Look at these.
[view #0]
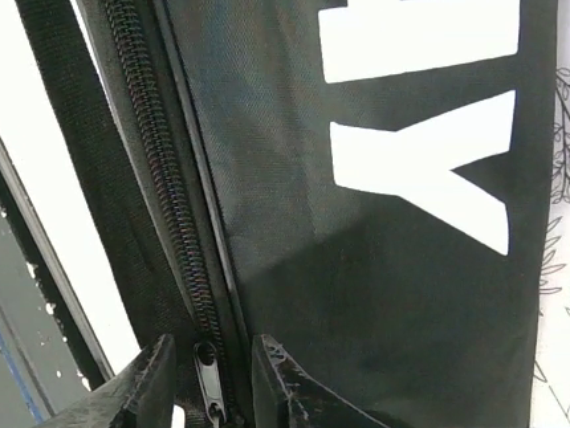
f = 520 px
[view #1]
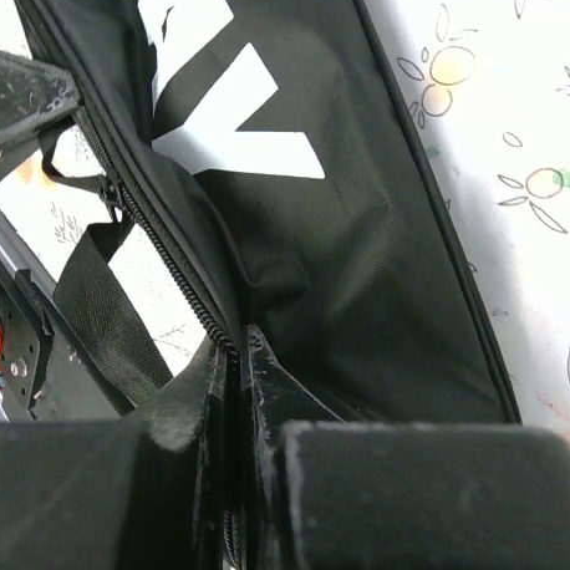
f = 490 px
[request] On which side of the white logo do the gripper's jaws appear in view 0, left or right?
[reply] Left
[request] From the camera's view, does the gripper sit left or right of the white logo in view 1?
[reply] Right
